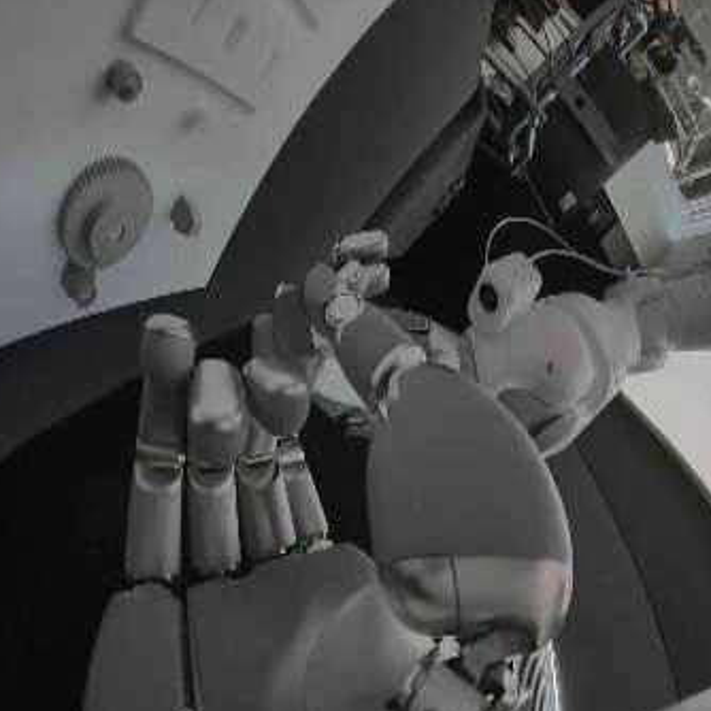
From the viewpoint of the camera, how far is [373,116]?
327mm

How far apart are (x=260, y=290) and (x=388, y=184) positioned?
35.1cm

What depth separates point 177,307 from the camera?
0.925 feet

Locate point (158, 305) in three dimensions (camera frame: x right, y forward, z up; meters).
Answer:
(-0.200, 0.248, 0.045)

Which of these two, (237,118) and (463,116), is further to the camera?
(463,116)

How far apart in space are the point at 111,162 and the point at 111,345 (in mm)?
167

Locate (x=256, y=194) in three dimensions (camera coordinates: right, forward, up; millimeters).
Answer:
(-98, 264, 133)

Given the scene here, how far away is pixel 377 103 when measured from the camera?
0.308 metres

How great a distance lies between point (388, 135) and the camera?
1.324ft

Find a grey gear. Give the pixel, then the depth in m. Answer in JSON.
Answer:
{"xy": [107, 205], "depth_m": 0.111}

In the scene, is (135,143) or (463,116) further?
(463,116)

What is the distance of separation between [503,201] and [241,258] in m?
2.743

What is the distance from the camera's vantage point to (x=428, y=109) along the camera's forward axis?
1.430 feet

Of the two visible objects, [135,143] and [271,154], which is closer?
[135,143]

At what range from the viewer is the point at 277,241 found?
39.1cm

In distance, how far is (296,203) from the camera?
35.2cm

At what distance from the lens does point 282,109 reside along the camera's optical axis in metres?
0.198

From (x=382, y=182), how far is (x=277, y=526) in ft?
1.896
